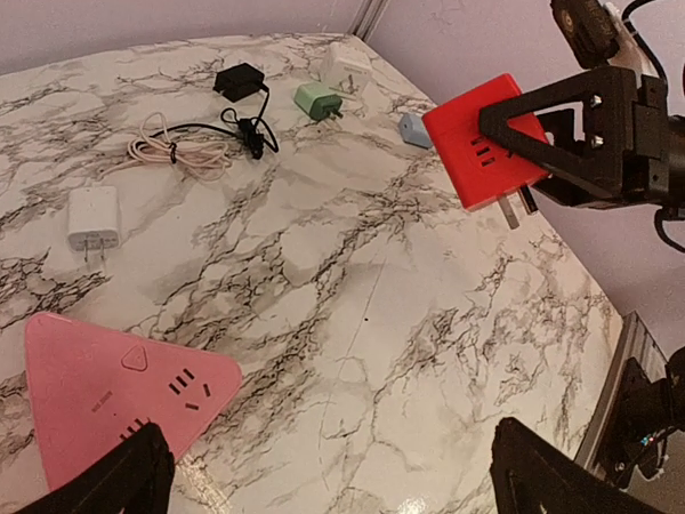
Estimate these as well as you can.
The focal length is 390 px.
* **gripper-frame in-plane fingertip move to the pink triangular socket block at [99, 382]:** 0.125 m to the left / 0.054 m down
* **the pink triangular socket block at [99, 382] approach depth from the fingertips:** 0.068 m
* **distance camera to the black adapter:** 0.399 m
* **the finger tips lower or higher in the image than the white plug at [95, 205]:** lower
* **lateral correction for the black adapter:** 0.103 m to the left
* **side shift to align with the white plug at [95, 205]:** 0.174 m to the left
